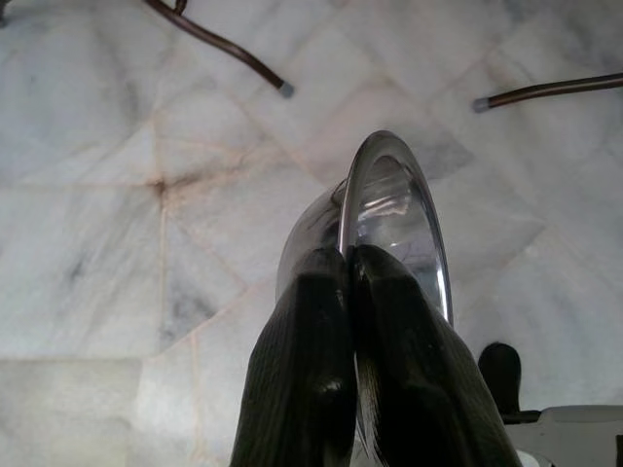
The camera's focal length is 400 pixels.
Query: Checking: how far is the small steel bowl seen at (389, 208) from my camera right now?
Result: Roughly 19.8 cm.
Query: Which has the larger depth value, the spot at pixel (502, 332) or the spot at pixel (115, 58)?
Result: Looks like the spot at pixel (115, 58).
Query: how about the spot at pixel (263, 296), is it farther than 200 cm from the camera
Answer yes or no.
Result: no
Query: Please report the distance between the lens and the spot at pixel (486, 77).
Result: Estimated at 82.4 cm.
